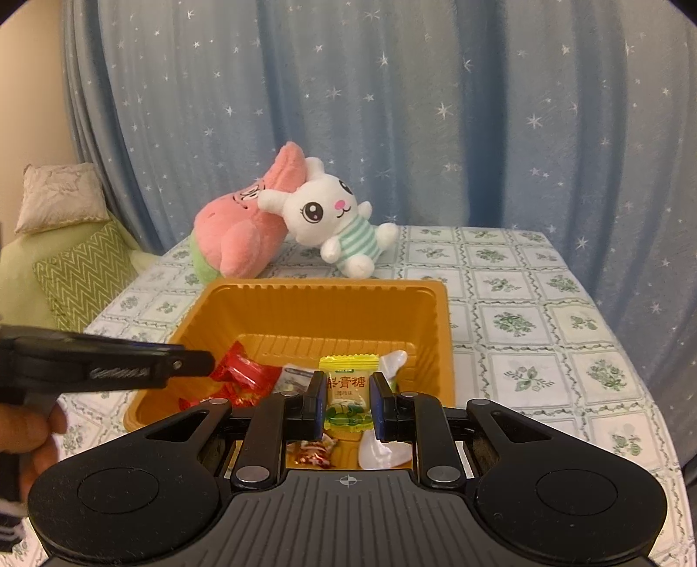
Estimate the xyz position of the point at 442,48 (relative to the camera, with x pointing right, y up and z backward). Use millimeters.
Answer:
(156, 421, -404)

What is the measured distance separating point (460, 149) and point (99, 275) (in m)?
1.22

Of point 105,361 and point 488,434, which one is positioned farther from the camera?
point 105,361

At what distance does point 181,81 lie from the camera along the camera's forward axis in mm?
700

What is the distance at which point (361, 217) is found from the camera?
46.5cm

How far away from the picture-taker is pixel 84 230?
37.71 inches

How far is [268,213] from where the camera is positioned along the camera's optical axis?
0.45m

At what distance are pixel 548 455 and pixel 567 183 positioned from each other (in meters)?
0.65

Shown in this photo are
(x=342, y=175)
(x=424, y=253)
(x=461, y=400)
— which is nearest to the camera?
(x=461, y=400)

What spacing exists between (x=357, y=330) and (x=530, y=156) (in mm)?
496

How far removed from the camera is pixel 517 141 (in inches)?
20.39

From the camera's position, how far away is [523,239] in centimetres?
53.6

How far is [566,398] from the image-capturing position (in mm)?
265

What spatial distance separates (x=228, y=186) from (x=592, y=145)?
92.5 centimetres

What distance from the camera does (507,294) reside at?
1.352 ft

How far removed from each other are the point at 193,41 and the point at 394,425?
1003mm

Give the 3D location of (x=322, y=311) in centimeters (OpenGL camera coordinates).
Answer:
(-2.8, -1.1, -35.8)

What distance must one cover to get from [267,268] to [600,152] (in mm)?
693

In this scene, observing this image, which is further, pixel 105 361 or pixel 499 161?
pixel 499 161

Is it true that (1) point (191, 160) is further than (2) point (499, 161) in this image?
Yes

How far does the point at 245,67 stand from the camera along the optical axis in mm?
631

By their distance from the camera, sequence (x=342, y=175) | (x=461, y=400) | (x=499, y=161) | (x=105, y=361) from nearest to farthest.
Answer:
(x=105, y=361)
(x=461, y=400)
(x=499, y=161)
(x=342, y=175)

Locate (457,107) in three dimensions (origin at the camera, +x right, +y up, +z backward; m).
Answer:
(0.185, 0.330, -0.460)
